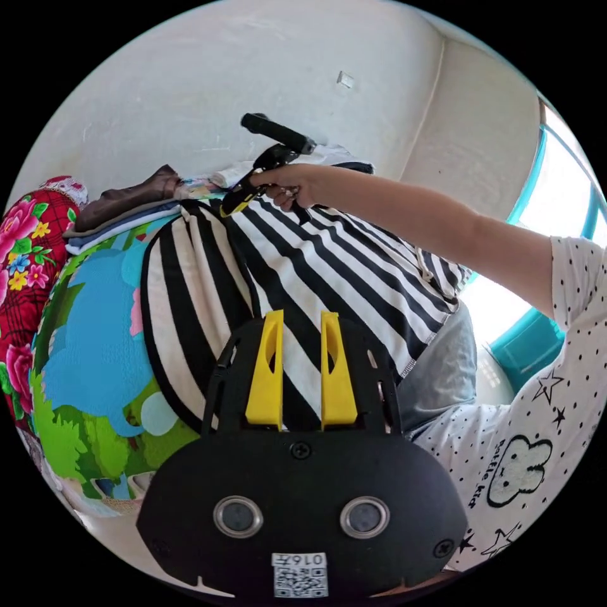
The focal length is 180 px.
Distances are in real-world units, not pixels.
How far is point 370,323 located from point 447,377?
0.524 meters

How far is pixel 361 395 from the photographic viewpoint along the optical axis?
0.068m

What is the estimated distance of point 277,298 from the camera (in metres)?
0.337

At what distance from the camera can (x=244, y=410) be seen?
0.062 metres

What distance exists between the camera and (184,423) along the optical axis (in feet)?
0.588

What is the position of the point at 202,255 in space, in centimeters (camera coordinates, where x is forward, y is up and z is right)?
(36.3, 12.8, -24.0)

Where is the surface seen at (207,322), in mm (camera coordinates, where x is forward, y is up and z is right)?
(274, -20, -166)

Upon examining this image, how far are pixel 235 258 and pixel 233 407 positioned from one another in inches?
15.22

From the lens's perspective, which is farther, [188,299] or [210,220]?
[210,220]

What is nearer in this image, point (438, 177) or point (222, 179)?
point (222, 179)

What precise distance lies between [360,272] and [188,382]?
0.427 metres

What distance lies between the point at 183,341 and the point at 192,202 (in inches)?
22.94

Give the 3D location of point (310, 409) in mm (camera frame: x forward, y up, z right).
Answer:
(233, -141, 7)

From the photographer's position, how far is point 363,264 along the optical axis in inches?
17.98

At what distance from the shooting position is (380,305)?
37.5 centimetres

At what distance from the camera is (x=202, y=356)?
23.8cm

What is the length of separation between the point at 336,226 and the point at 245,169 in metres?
0.594

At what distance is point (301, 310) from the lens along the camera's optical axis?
33.0cm

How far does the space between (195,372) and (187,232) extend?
41.4 cm

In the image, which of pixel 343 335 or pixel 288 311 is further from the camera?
pixel 288 311

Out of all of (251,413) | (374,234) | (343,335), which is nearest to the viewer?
(251,413)

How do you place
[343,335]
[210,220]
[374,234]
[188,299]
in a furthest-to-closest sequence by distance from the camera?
1. [374,234]
2. [210,220]
3. [188,299]
4. [343,335]

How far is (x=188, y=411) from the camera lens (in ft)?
0.617
